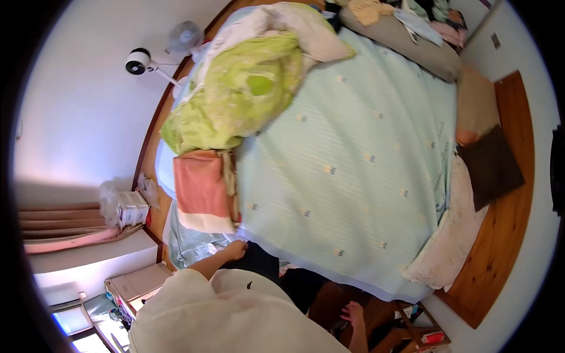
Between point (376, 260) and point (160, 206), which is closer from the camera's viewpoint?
point (376, 260)

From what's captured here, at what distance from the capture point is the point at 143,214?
1.544 metres

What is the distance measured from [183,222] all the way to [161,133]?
628mm

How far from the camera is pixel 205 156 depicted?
0.729m

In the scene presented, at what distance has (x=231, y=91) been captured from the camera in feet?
2.132

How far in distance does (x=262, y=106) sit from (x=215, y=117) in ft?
0.667

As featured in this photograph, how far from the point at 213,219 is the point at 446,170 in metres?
1.170

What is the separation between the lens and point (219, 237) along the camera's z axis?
1.318m

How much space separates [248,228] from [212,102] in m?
0.601

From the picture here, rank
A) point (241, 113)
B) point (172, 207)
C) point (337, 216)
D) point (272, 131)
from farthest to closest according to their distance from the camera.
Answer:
point (172, 207), point (272, 131), point (337, 216), point (241, 113)

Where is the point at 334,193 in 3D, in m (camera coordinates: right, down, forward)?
(0.194, 0.095, 0.767)

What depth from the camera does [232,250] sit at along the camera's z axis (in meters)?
0.563

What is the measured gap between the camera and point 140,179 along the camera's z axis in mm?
1602

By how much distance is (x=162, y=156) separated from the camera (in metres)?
0.982

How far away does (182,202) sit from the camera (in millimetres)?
797

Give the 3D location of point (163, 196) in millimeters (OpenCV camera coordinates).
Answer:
(-1321, 265, 1541)

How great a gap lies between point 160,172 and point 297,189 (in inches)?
37.21

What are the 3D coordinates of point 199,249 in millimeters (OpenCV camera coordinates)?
(-823, 717, 1393)

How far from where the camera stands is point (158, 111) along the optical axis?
5.456 feet

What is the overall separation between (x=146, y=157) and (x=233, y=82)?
1.934 m

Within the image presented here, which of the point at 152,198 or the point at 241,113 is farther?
the point at 152,198

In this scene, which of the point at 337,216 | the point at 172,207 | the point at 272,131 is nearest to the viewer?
the point at 337,216
